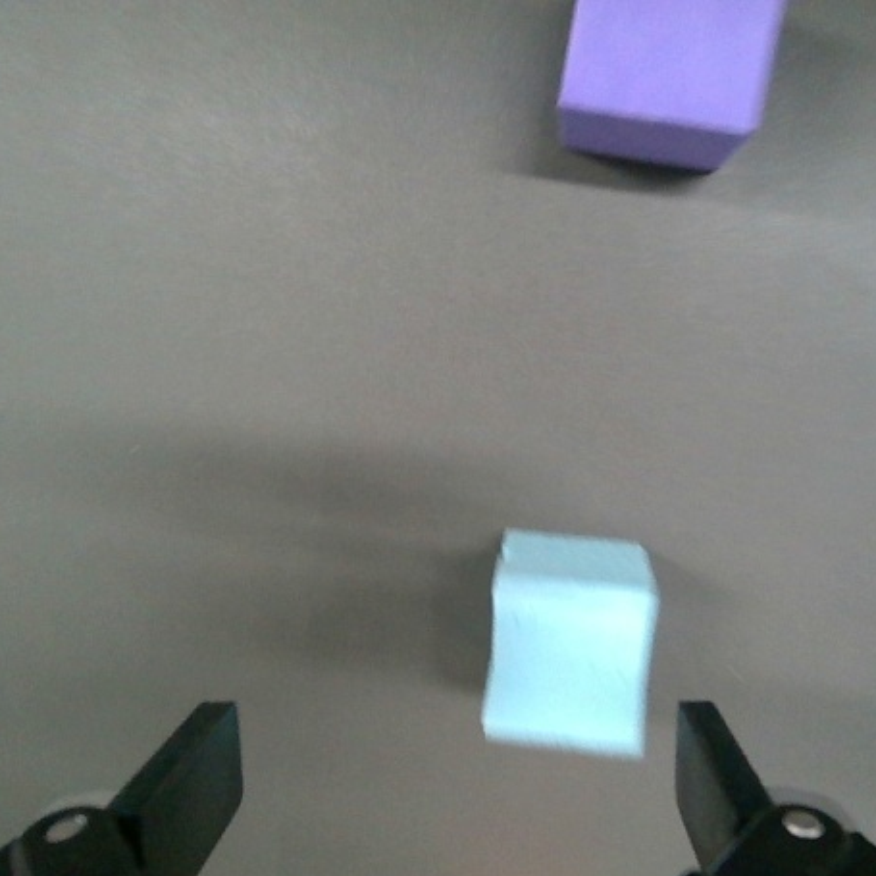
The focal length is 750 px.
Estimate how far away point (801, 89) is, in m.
0.278
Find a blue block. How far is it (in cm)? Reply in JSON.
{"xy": [570, 640], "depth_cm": 25.9}
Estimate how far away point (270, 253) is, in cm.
31.0
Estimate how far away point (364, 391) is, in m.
0.317
